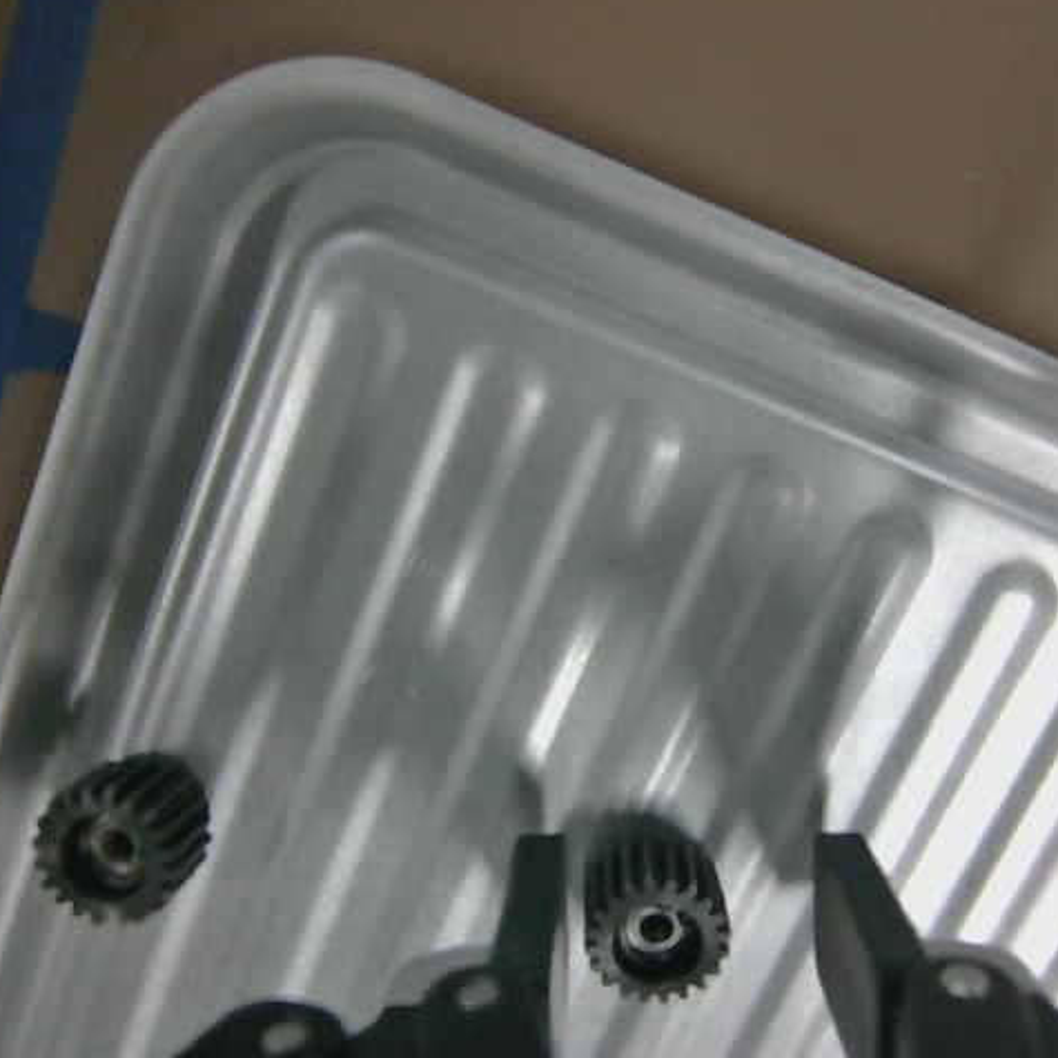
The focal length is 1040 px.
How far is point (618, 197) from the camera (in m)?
0.136
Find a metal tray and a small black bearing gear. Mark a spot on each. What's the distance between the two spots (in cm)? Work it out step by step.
Metal tray: pixel (497, 495), depth ~ 14.8 cm
Small black bearing gear: pixel (121, 840), depth ~ 14.8 cm
Gap across the image ~ 7.3 cm
Depth gap = 14.8 - 14.8 = 0.0 cm
Straight-line distance = sqrt(gap across the image**2 + depth gap**2) = sqrt(7.3**2 + 0.0**2) = 7.3 cm
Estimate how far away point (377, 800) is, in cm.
15.7
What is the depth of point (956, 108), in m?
0.139
